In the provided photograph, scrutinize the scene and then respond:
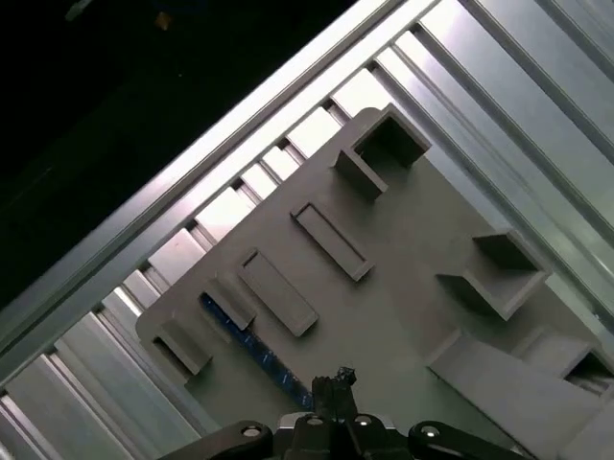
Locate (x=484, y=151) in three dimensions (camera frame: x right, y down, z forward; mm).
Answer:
(118, -55, 249)

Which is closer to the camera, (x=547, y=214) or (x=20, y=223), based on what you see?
(x=547, y=214)

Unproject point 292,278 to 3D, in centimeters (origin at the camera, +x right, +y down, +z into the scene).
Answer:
(-0.8, 2.7, 23.6)

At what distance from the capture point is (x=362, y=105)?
0.25 metres

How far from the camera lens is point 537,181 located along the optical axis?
9.79 inches

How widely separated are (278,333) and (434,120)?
171 mm

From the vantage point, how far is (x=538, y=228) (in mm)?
247

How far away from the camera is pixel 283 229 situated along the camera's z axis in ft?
0.78

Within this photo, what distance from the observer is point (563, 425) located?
0.387ft

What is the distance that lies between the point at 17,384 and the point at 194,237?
14.4 cm

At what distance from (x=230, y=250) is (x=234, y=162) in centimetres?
5.7

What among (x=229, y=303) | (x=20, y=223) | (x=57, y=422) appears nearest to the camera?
(x=229, y=303)

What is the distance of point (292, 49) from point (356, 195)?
3.056 ft

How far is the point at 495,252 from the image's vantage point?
0.23 m

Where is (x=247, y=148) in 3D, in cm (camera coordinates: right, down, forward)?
(-3.8, -5.6, 24.6)

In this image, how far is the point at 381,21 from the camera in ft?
0.83

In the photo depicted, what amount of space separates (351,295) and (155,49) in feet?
3.55

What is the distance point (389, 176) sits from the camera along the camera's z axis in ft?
0.79

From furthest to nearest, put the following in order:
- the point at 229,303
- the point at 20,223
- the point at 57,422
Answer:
the point at 20,223
the point at 57,422
the point at 229,303

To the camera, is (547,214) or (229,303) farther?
(547,214)

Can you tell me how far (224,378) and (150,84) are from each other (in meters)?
1.03

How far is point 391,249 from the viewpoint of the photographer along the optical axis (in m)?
0.24
